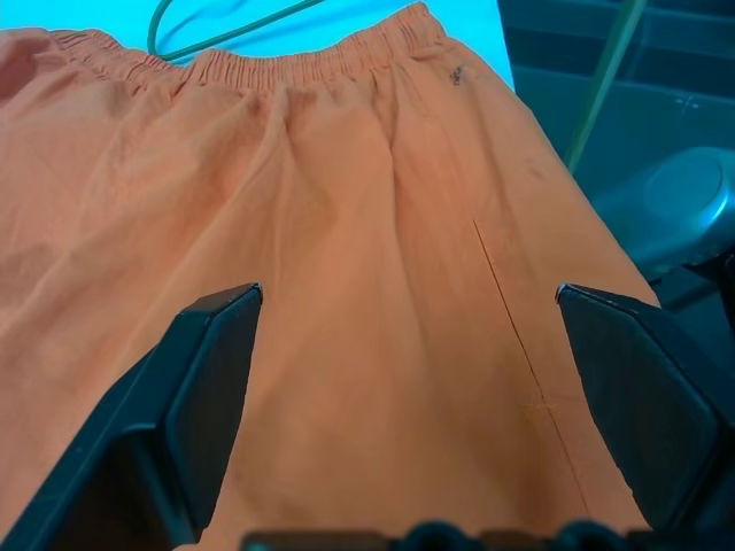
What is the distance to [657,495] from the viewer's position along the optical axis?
0.234 feet

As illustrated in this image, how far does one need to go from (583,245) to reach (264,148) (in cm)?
14.2

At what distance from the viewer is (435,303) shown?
176 millimetres

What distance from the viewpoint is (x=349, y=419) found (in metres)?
0.156

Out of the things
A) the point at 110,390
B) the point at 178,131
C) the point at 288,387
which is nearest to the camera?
the point at 110,390

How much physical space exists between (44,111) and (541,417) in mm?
276

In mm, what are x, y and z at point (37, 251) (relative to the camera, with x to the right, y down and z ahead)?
(-146, -11, 197)

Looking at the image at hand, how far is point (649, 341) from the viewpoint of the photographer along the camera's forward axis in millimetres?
74

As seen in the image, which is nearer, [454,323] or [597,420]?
[597,420]

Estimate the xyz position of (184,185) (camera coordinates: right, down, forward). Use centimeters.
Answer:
(-8.2, -4.1, 20.2)

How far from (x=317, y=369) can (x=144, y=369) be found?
10.0 cm

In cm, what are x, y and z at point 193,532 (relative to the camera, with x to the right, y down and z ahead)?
(-2.7, 4.0, 7.0)

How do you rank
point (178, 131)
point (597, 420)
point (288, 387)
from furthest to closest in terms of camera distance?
point (178, 131)
point (288, 387)
point (597, 420)

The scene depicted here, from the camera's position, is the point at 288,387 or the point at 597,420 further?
the point at 288,387

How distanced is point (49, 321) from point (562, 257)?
202mm

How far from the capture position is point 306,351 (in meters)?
0.168

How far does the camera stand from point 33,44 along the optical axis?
241mm

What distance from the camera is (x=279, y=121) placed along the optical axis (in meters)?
0.217

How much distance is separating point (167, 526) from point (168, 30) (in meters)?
0.324

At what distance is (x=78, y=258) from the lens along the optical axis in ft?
0.611

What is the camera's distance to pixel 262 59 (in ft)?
0.823

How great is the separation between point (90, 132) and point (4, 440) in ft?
0.488

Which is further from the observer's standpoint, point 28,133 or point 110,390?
point 28,133
